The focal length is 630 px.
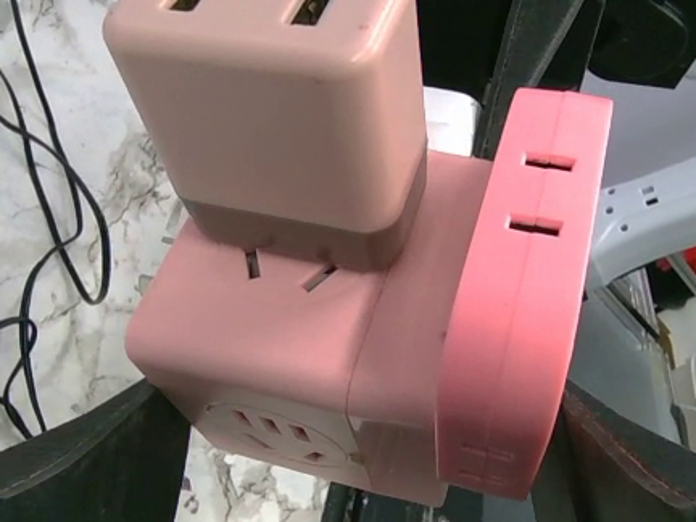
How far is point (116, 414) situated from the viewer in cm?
11.2

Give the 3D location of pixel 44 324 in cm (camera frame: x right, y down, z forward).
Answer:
(-15.2, 3.2, 32.4)

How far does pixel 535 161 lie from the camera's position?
10.6 cm

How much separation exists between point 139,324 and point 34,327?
22.9 centimetres

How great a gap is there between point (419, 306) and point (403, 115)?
0.109ft

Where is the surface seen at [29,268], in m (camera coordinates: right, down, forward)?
(-0.163, 0.004, 0.334)

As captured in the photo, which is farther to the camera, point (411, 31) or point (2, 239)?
point (2, 239)

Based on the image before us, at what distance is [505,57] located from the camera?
169mm

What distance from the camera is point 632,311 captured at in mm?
1003

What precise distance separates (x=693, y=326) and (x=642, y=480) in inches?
92.74

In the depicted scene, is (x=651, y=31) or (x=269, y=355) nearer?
(x=269, y=355)

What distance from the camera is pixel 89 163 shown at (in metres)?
0.39

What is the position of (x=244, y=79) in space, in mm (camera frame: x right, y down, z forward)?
(-14, -24, 86)

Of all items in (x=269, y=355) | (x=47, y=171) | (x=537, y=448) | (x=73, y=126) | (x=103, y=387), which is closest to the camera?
(x=537, y=448)

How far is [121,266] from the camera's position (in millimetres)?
373

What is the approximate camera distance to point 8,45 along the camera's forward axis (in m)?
0.39

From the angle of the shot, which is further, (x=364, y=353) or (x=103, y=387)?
(x=103, y=387)

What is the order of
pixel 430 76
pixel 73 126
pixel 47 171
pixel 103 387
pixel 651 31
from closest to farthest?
pixel 430 76 → pixel 651 31 → pixel 103 387 → pixel 47 171 → pixel 73 126

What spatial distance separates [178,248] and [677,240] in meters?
0.41

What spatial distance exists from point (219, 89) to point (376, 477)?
0.275 ft

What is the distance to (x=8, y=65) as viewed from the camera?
384 millimetres

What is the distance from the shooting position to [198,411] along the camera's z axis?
0.431 ft
